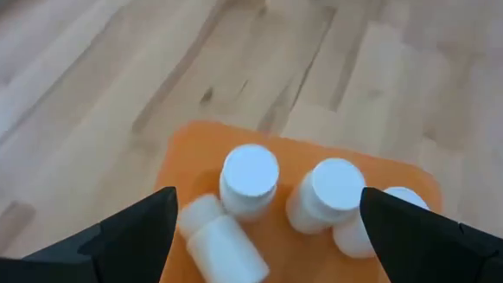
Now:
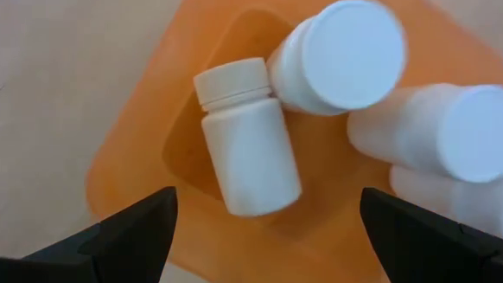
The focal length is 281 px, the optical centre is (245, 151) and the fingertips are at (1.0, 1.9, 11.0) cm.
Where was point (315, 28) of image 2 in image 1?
[226, 163]
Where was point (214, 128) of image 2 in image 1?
[194, 244]
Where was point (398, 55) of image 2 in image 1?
[274, 164]
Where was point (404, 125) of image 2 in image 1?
[303, 196]
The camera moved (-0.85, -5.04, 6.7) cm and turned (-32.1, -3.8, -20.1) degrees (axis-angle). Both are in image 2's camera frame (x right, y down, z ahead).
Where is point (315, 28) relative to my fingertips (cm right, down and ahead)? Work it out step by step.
Same point in image 1: (226, 163)
Lens distortion: small
Without the rotation = (226, 163) rotated by (32.1, 3.8, 20.1) degrees = (271, -10)
Shift in x = 271 - 315 = -44 px
Pixels from centre = 271 - 245 = 26 px
Depth = (focal length * move right - pixels from centre * move ahead) / shift = (281 * (-0.85) - 26 * 6.7) / (-44) = (-238.85 - 174.2) / (-44) = -413.05 / (-44) = 9.4 cm
Right of the camera = (x - centre x) * depth / focal length = (315 - 245) * 9.4 / 281 = 2.3 cm
Down from the camera = (y - centre y) * depth / focal length = (28 - 151) * 9.4 / 281 = -4.1 cm
Offset = (right, down, depth) - fingertips = (2.3, -4.1, 9.4) - (1.0, 1.9, 11.0) = (1.3, -6.0, -1.6) cm
Between the fingers? no
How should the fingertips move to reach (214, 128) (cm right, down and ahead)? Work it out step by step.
Same point in image 1: (194, 244)
Lens distortion: small
Without the rotation = (194, 244) rotated by (32.1, 3.8, 20.1) degrees = (213, 65)
Shift in y = 65 - 128 = -63 px
Pixels from centre = 65 - 151 = -86 px
Depth = (focal length * move down - pixels from centre * move ahead) / shift = (281 * (-5.04) - (-86) * 6.7) / (-63) = (-1416.24 - (-576.2)) / (-63) = -840.04 / (-63) = 13.3 cm
Right of the camera = (x - centre x) * depth / focal length = (214 - 245) * 13.3 / 281 = -1.5 cm
Down from the camera = (y - centre y) * depth / focal length = (128 - 151) * 13.3 / 281 = -1.1 cm
Offset = (right, down, depth) - fingertips = (-1.5, -1.1, 13.3) - (1.0, 1.9, 11.0) = (-2.5, -3.0, 2.3) cm
Between the fingers? no
